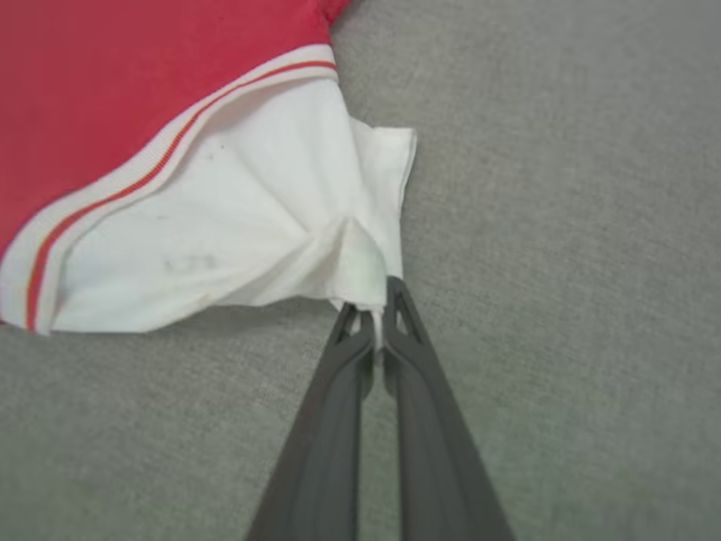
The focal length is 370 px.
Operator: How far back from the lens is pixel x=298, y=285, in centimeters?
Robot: 13.1 cm.
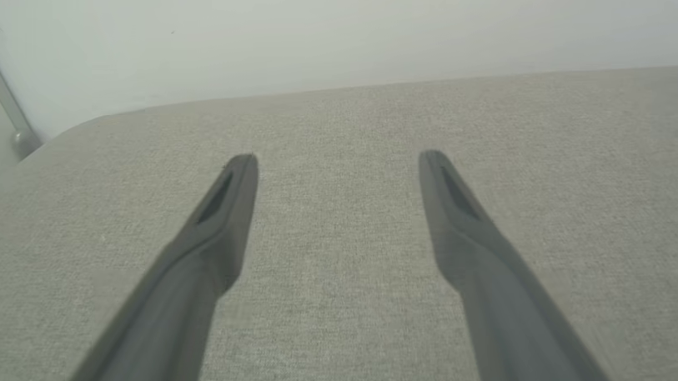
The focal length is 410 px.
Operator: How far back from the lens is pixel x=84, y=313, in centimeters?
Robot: 25.9 cm.
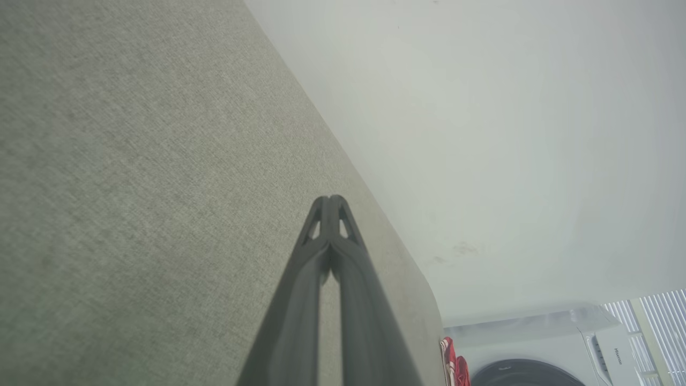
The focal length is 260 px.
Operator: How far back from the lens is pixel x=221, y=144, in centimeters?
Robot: 20.5 cm.
